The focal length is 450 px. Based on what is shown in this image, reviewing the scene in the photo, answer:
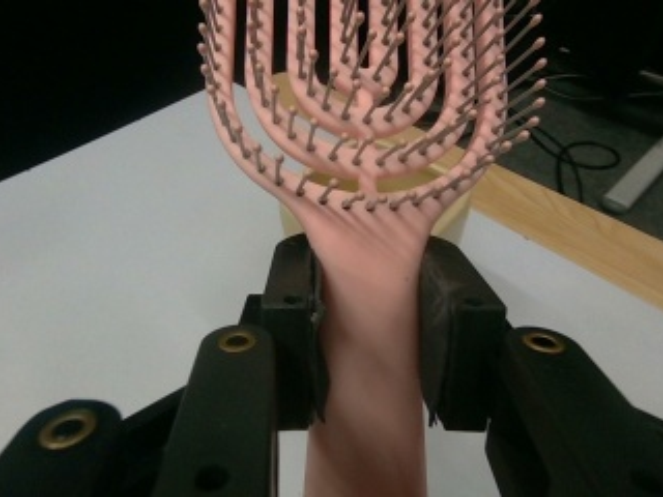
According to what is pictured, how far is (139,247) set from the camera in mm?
365

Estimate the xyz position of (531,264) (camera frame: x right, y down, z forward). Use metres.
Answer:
(0.153, 0.012, 0.350)

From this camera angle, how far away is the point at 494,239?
36.8 centimetres

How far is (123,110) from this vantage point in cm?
62.4

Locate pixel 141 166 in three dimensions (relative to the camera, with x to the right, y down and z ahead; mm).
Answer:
(-187, -81, 438)

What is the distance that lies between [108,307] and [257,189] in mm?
163

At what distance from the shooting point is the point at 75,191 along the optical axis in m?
0.412

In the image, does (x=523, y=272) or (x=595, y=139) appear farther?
(x=595, y=139)

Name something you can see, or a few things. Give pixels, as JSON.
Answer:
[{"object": "cream cup", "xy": [458, 214]}, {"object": "pink hairbrush handle", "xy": [367, 311]}]

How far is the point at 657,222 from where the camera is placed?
4.217 feet

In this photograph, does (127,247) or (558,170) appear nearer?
(127,247)

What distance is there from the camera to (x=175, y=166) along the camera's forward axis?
17.22 inches

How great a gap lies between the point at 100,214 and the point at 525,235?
1.232 ft

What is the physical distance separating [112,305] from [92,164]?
0.189m

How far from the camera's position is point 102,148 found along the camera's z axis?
1.510ft

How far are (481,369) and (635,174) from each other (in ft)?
5.169

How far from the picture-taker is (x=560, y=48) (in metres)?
1.962

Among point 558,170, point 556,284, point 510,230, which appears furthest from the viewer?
point 558,170
